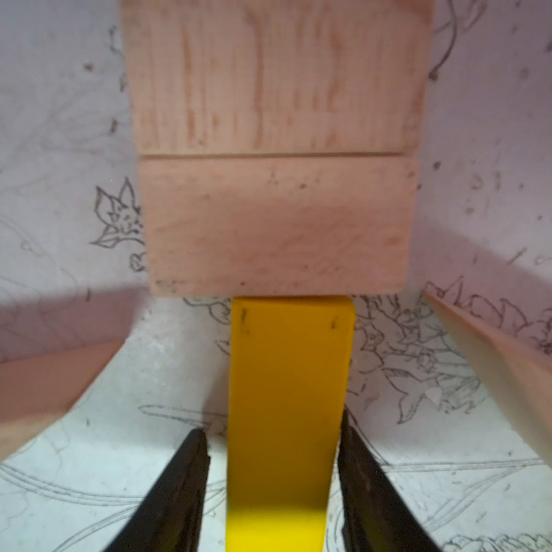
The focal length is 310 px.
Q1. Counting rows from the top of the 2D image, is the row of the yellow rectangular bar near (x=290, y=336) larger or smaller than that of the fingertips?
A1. Smaller.

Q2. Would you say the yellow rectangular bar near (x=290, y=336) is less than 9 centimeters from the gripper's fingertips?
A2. Yes.

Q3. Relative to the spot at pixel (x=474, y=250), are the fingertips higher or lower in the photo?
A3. Lower.

